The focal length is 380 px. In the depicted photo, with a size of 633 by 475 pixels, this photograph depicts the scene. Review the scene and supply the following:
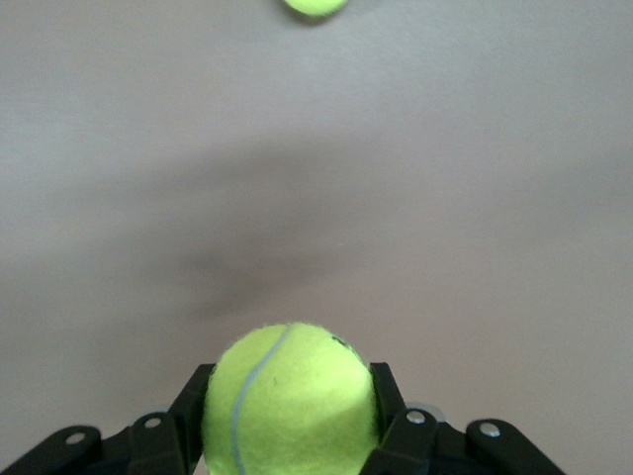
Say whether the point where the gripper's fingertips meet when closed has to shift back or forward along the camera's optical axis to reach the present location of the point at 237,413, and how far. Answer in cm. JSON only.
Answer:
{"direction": "back", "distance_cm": 4.6}

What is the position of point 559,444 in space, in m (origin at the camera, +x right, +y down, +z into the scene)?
(0.309, 0.264, 0.487)

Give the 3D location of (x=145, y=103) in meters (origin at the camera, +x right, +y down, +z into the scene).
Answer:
(-0.155, -0.122, 0.341)

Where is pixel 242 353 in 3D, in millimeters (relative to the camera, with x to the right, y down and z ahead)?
(-27, 40, 134)

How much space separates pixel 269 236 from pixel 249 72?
152mm

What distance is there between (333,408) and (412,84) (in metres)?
0.30

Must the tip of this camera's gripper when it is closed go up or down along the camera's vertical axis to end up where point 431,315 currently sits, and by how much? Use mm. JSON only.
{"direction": "down", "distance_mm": 24}

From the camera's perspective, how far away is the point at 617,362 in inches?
17.40

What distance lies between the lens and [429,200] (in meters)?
0.37

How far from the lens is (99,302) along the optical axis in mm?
410

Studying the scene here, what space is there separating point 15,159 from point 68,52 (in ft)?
0.38

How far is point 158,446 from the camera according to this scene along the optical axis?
0.10 metres

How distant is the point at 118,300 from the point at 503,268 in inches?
16.20

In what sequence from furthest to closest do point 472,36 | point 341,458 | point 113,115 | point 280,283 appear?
point 280,283
point 113,115
point 472,36
point 341,458

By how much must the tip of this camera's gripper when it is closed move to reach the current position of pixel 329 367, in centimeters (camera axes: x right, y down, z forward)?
(1.4, -1.7, -3.8)

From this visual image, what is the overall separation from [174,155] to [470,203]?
11.30 inches

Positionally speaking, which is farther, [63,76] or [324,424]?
[63,76]

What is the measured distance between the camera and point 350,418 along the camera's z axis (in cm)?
11.9

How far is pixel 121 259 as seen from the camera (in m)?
0.39

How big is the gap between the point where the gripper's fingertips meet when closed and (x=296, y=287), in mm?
242

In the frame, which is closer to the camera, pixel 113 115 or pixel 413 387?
pixel 113 115

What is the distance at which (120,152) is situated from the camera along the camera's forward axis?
0.36 metres

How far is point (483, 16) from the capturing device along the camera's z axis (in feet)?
1.04

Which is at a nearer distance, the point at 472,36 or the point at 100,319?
the point at 472,36

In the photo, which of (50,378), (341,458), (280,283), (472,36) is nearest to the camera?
(341,458)

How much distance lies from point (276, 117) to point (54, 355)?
37.0 centimetres

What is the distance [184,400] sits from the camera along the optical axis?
0.13 meters
